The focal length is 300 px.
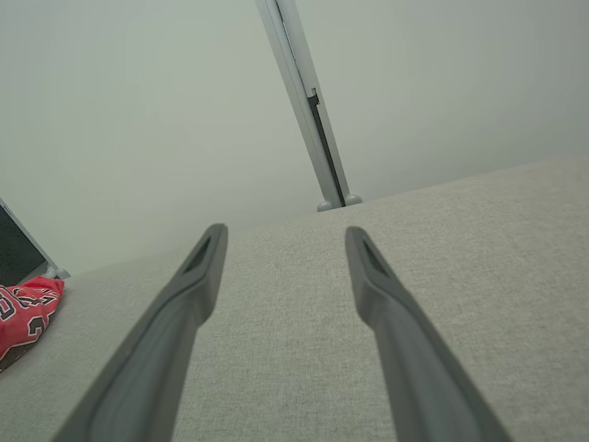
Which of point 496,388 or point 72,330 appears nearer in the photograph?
point 496,388

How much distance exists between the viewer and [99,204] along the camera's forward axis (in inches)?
33.95

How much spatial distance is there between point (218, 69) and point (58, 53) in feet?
1.29

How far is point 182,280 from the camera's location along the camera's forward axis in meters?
0.08

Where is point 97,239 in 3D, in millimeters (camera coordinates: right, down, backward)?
(-629, 58, -938)

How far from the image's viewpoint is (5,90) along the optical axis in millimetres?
727

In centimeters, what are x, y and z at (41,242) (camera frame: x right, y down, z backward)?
(-86.6, 7.5, -99.1)

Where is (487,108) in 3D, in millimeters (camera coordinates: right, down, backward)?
(373, -218, -575)

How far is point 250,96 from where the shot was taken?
64.2cm

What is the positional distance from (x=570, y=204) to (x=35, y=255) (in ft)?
7.13

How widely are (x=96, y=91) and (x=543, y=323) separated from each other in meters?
0.89

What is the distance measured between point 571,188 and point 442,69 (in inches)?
14.09

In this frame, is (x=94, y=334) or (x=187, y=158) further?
(x=187, y=158)

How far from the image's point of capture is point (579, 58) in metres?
0.50

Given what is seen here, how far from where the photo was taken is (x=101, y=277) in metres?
0.53

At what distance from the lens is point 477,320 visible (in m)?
0.21

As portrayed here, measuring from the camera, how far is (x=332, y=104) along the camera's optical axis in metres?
0.62

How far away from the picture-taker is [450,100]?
0.58m

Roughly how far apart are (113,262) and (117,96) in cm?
54.5

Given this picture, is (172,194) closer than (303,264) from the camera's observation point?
No

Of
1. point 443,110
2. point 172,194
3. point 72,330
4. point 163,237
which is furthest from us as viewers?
point 163,237

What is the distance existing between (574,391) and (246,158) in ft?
2.18

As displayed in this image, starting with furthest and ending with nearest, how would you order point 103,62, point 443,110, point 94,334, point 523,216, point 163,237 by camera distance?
point 163,237 > point 103,62 > point 443,110 > point 94,334 > point 523,216
